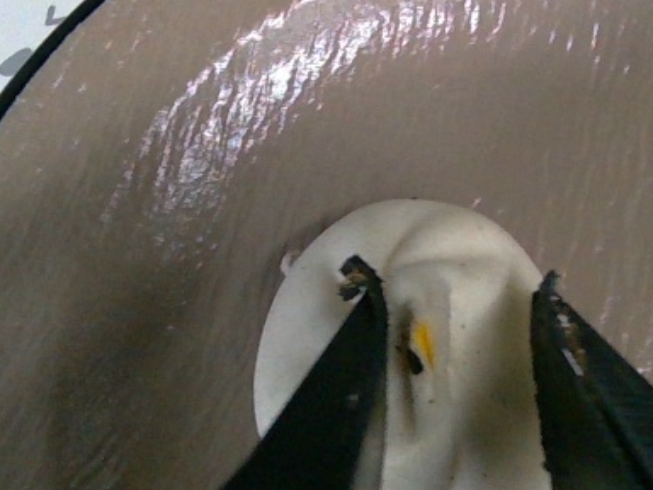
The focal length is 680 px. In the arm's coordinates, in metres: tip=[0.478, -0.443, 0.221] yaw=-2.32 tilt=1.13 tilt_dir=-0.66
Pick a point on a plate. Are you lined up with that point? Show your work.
Plate: pixel (645, 48)
Spot straight below the gripper: (448, 312)
Offset right in the picture ~ 0.044 m
Offset up in the picture ~ 0.066 m
Picture right, in the arm's axes = (cos(yaw), sin(yaw)) = (cos(-2.32), sin(-2.32)) = (-0.681, -0.732)
Picture up, in the arm's axes = (-sin(yaw), cos(yaw)) = (0.732, -0.681)
Move = offset right * picture right + offset up * picture up = 0.044 * (-0.681, -0.732) + 0.066 * (0.732, -0.681) = (0.018, -0.077) m
New position = tip + move = (0.478, -0.443) + (0.018, -0.077) = (0.496, -0.520) m
Distance to move = sqrt(0.018**2 + (-0.077)**2) = 0.079 m
Lined up (within 0.02 m)? 0.079 >= 0.02, so no
